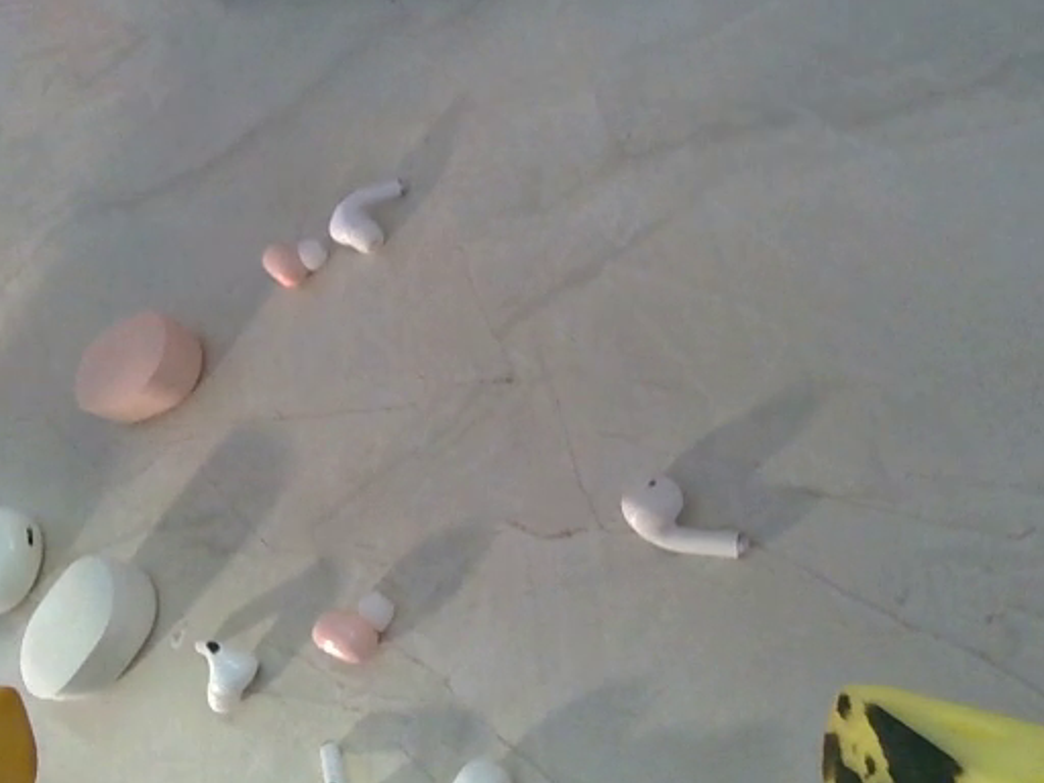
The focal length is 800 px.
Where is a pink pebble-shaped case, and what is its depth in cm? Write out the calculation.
Pixel: (141, 368)
Edges: (94, 415), (182, 327)
Apparent span = √((182 - 94)² + (415 - 327)²) = 124 px
Real span ≈ 5.4 cm
Depth = focal length · real span / apparent span = 800 · 5.4 / 124 = 34.8 cm
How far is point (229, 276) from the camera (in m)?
0.353
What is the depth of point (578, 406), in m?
0.240
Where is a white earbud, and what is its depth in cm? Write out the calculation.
Pixel: (653, 506)
Edges: (632, 489), (723, 558)
Apparent span = √((723 - 632)² + (558 - 489)²) = 114 px
Real span ≈ 2.8 cm
Depth = focal length · real span / apparent span = 800 · 2.8 / 114 = 19.6 cm
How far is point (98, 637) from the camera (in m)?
0.298
